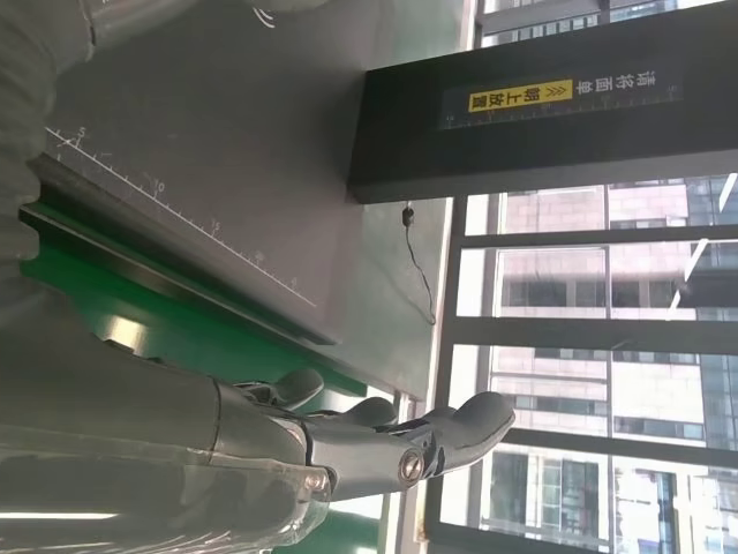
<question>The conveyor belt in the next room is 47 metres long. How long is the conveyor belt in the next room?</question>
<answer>47 metres</answer>
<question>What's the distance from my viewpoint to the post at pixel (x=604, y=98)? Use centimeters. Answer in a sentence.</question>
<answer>It's roughly 40.9 centimetres from the lens.</answer>
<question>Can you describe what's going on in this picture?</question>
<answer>A grey robotic hand with jointed fingers reaches in from the left, beside a dark flat surface marked with a ruler scale. A black bar with a Chinese label juts in from the right, and there is a green floor below. Large windows look out onto city buildings.</answer>
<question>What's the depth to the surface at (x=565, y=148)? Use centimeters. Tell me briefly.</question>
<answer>Maybe 41.0 centimetres.</answer>
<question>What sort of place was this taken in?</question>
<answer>It's an indoor space with a green floor and large windows facing other buildings.</answer>
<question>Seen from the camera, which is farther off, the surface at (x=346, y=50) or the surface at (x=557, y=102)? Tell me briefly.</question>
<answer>The surface at (x=346, y=50), I'd say.</answer>
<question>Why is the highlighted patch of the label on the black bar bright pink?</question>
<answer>It's actually yellow, not pink.</answer>
